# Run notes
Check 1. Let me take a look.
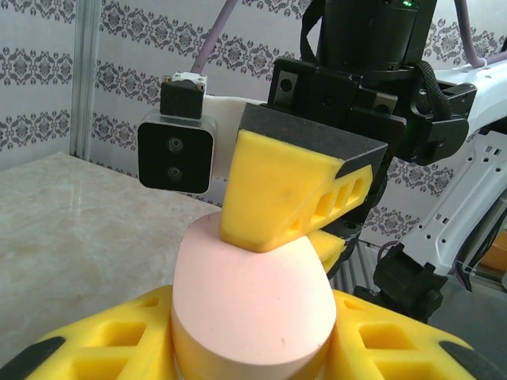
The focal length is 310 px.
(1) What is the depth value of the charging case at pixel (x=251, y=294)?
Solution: 2.9 inches
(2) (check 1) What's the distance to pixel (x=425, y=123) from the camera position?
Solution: 8.7 inches
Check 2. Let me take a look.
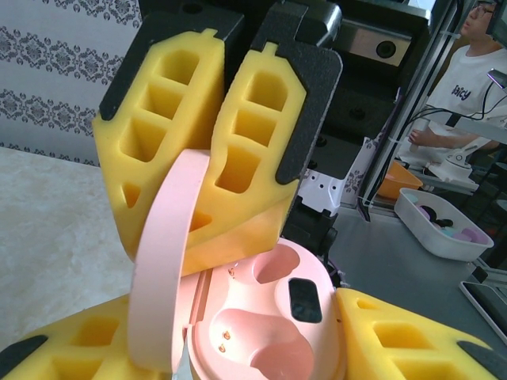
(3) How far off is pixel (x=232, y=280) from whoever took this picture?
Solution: 3.3 inches
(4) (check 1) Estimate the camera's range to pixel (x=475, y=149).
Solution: 16.4 inches
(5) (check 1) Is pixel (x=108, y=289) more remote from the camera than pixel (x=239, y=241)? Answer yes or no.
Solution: yes
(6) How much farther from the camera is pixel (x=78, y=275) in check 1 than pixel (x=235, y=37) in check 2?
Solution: 13.4 inches
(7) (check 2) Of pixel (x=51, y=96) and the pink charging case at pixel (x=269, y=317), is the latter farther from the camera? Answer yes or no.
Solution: no
